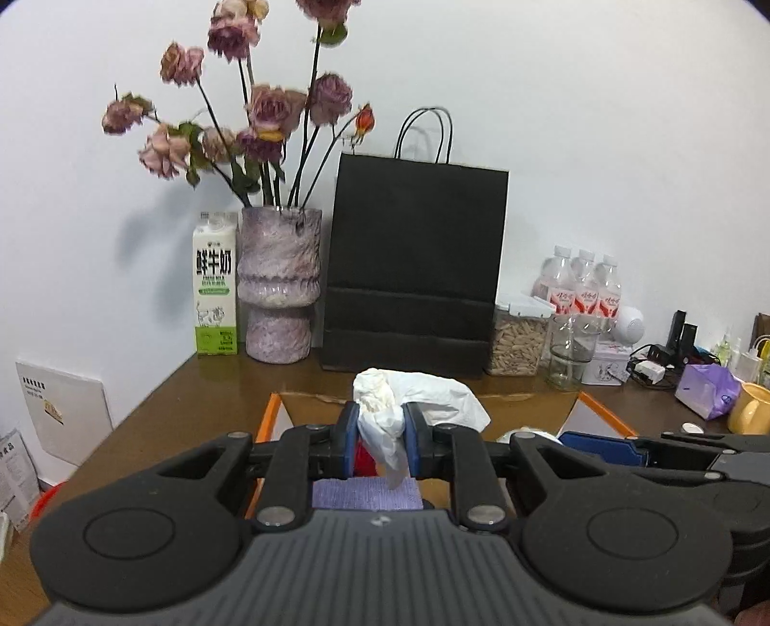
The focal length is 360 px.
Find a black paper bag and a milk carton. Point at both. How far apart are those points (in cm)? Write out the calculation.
Black paper bag: pixel (413, 269), depth ≈ 52.4 cm
Milk carton: pixel (215, 291), depth ≈ 53.4 cm
Offset across the image ≈ 31.5 cm
Depth offset = 53.4 - 52.4 = 1.0 cm
Straight-line distance = √(offset across the image² + depth offset²) = √(31.5² + 1.0²) = 31.5 cm
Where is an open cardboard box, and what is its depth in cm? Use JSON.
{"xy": [271, 413], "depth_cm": 27.8}
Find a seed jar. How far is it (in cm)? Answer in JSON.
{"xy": [518, 339], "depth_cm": 55.8}
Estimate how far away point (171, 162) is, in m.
0.37
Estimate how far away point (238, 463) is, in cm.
8.1
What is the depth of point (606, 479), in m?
0.06
